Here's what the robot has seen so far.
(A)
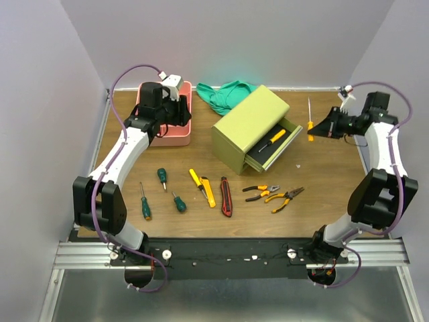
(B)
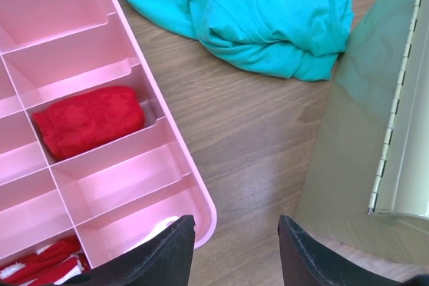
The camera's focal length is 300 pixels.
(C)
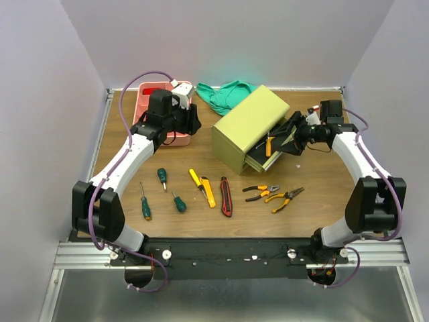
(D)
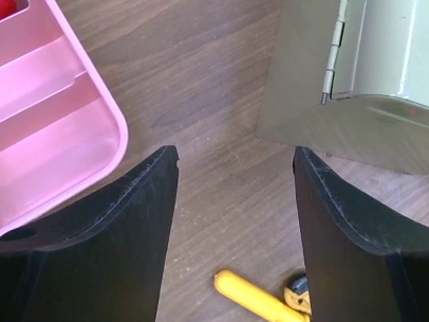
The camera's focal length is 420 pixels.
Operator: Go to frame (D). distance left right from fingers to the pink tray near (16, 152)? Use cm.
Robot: left by 17.4cm
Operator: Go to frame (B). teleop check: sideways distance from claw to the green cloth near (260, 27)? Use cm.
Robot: right by 2.3cm
